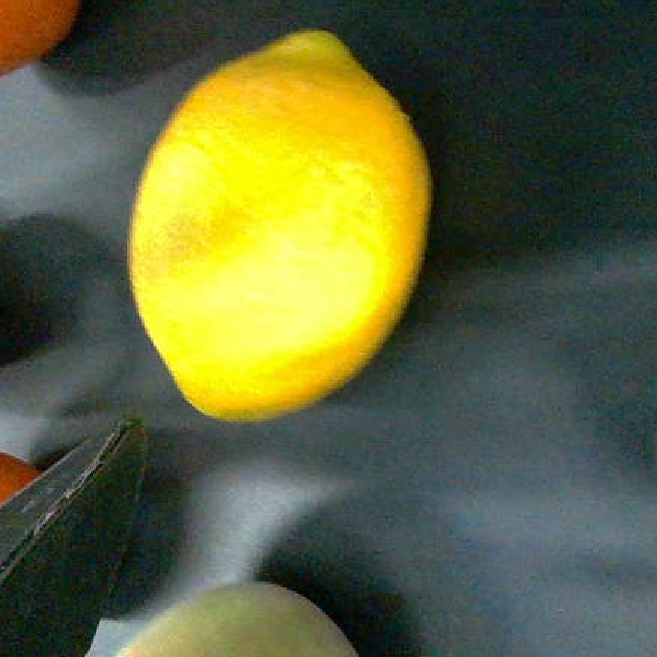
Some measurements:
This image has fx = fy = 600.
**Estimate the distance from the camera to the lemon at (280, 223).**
11.3 cm

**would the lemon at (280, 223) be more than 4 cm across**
Yes

